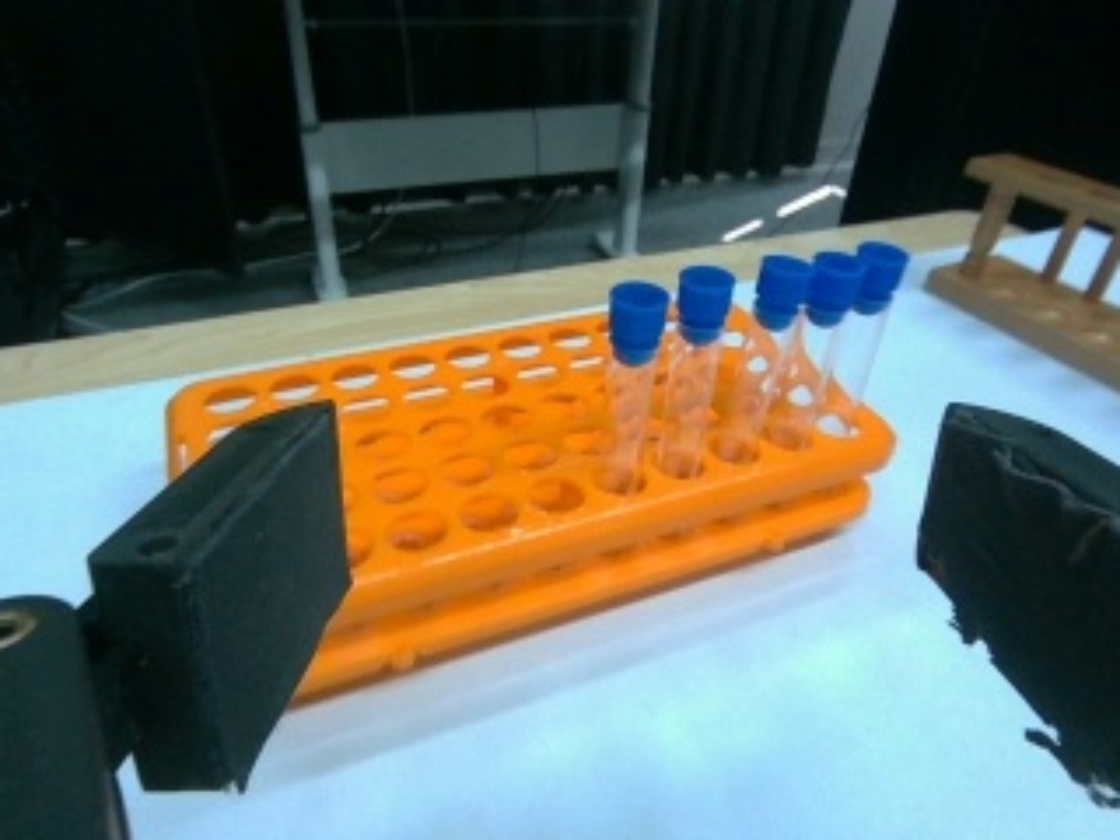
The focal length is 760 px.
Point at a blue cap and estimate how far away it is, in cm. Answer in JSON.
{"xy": [638, 299], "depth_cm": 22.4}
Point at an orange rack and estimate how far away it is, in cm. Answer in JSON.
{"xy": [495, 547], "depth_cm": 22.3}
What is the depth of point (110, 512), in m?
0.293
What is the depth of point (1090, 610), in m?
0.072
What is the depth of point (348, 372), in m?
0.299
